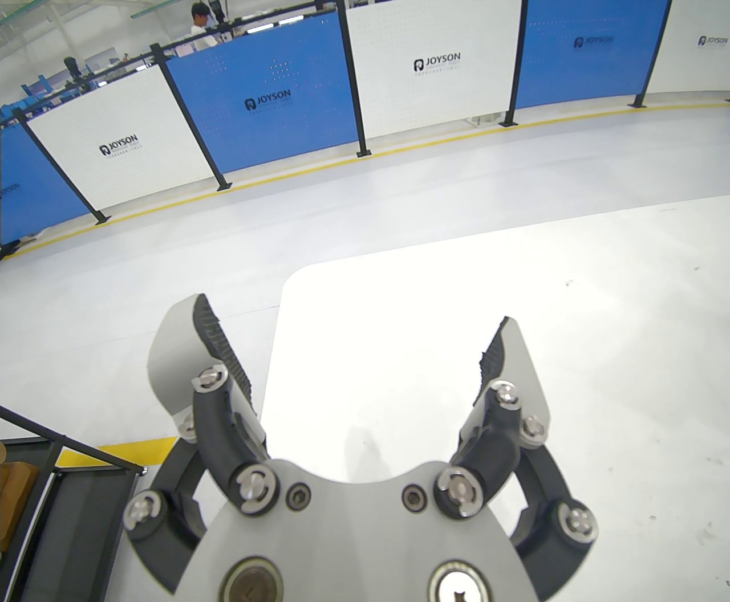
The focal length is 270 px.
Quick one: the surface at (375,135) nearer the lens than the surface at (412,237)?
(1) No (2) Yes
=> 1
From the camera's viewpoint, is the surface at (127,424) closer in than the surface at (607,48)?
(1) Yes (2) No
=> 1
How far from the camera would you say the surface at (295,162) is?
(1) 1.8 meters (2) 2.7 meters
=> 2
Between the surface at (539,119) and the surface at (499,33), which is at greater depth?
(1) the surface at (499,33) (2) the surface at (539,119)
=> 2
Between the surface at (539,119) and the surface at (607,48), how far is it?
(1) 1.2 meters (2) 0.8 meters (3) 0.6 meters
=> 2
How far are the surface at (127,424) and the surface at (375,135) from each other?
(1) 1.4 meters (2) 0.9 meters (3) 2.9 meters (4) 2.0 meters
=> 3
